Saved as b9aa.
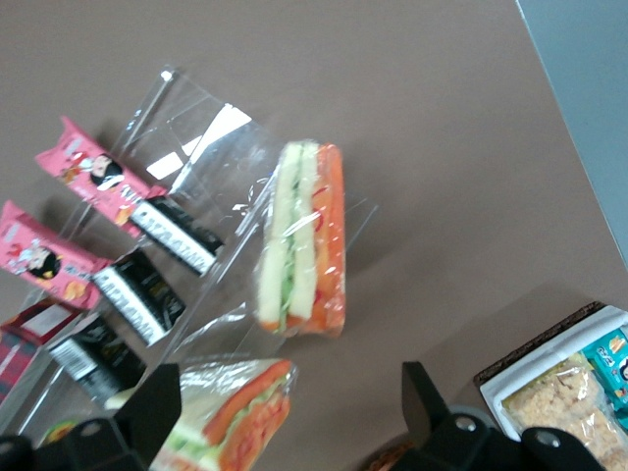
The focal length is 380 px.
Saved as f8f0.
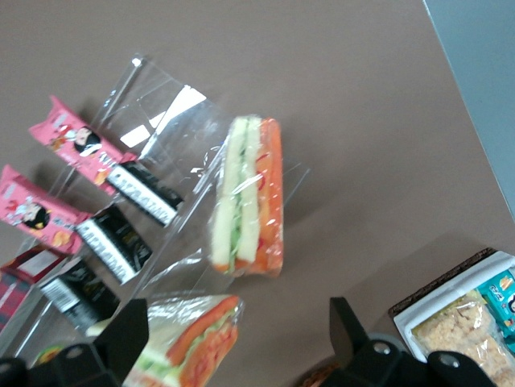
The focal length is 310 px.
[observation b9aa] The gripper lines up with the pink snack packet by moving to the left.
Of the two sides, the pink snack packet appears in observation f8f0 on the left.
